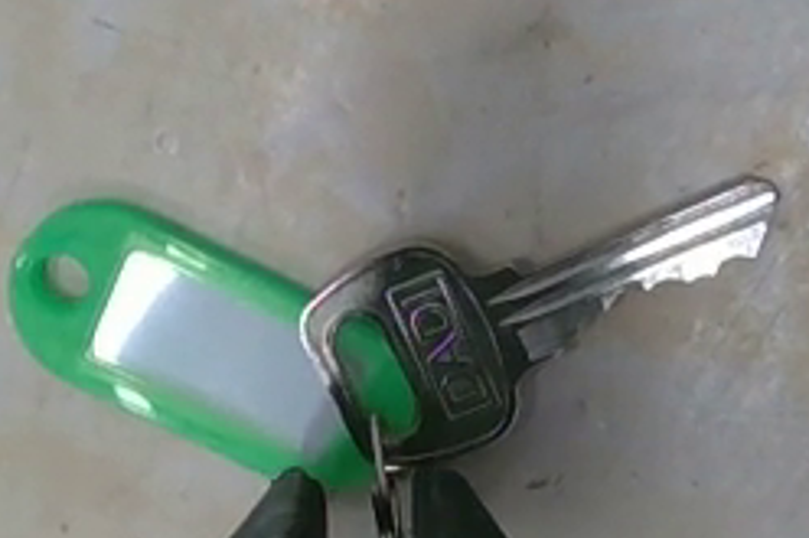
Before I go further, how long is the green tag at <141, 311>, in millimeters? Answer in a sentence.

In real life, the green tag at <141, 311> is about 40 millimeters long.

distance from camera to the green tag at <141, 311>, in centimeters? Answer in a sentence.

The green tag at <141, 311> appears at a camera distance of 14.7 centimeters.

